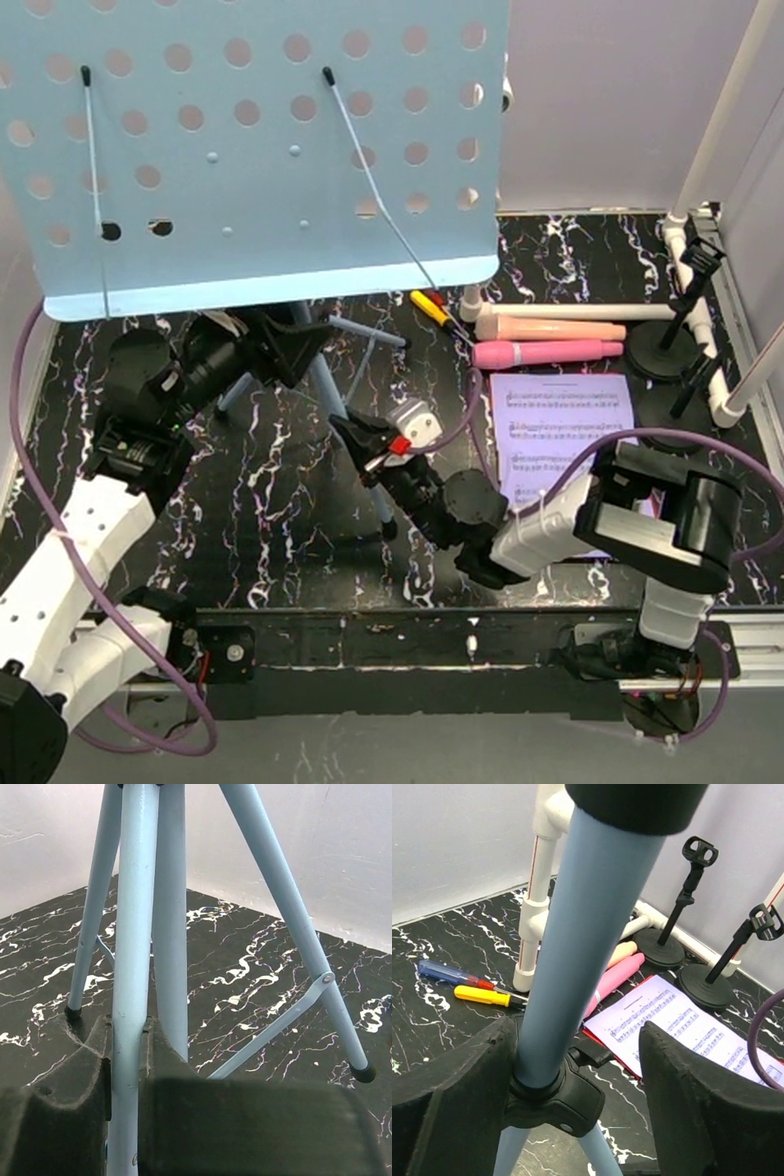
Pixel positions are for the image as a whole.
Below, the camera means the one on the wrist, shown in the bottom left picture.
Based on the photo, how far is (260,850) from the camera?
0.603ft

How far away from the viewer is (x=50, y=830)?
633 millimetres

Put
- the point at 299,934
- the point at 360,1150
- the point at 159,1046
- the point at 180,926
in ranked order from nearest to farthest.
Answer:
the point at 360,1150 → the point at 159,1046 → the point at 180,926 → the point at 299,934

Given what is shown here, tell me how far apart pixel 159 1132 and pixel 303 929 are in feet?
0.65

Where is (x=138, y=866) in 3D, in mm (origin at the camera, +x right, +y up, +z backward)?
(-21, 40, -124)

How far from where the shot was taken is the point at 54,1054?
1.164ft

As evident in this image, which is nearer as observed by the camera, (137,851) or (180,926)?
(137,851)

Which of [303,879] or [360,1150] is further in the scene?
[303,879]

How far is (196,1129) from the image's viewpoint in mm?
31

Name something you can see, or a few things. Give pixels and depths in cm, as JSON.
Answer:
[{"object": "tripod leg", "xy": [134, 947], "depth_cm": 12.7}]

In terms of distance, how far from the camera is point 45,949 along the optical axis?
1.680 ft

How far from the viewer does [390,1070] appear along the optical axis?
38.5cm

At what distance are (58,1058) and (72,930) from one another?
27.8 centimetres

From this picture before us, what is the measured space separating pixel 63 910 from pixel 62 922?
1.92 inches

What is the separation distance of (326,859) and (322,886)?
4.3 cm

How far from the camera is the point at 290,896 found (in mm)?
200

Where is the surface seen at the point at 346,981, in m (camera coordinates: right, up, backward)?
(0.200, -0.003, -0.508)

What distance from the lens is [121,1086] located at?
103 millimetres
